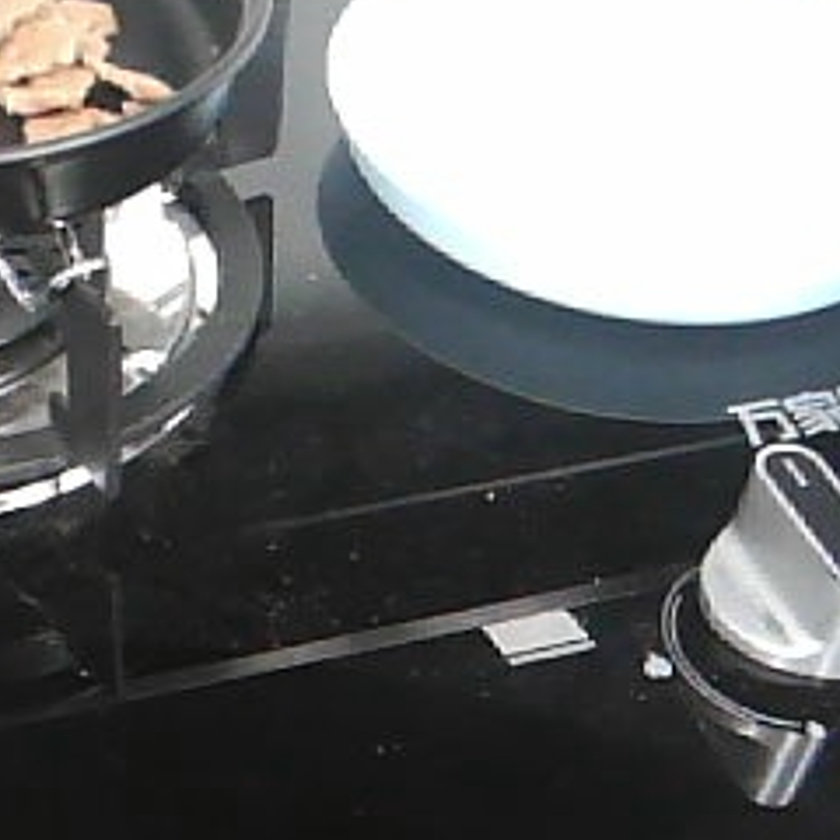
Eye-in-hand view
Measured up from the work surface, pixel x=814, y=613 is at 0.026m.
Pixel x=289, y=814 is 0.000m above the work surface.
